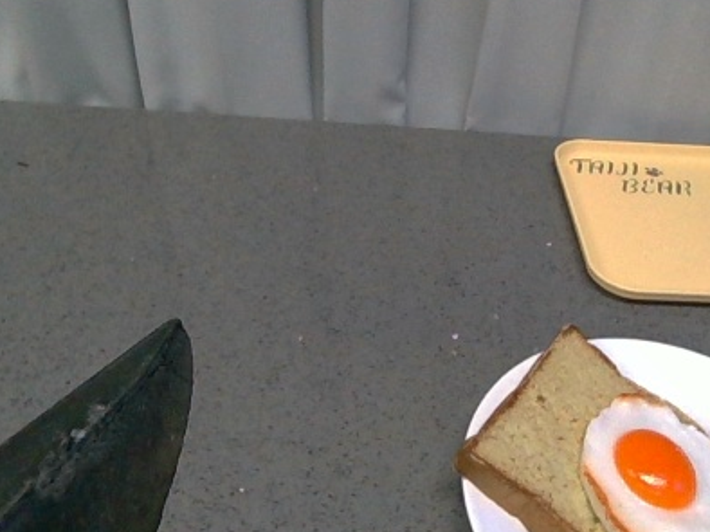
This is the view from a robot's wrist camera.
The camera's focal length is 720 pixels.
Prompt: Operator check: the outer brown slice left or right of TCP? Reply in plain English.
Response: Measured against the claw, the outer brown slice lies right.

Prompt: Tell me the up/down offset of the outer brown slice relative to the end effector's line of sight in the wrist image. Reply in plain English.
Response: In the tool frame, the up-or-down offset from the tool line to the outer brown slice is 191 millimetres down.

Prompt: Along the gripper's forward direction, how far do the fingertips have left to the outer brown slice? Reply in plain English.
Response: Only counting the approach direction, the outer brown slice is forward of the fingertip plane by 152 millimetres.

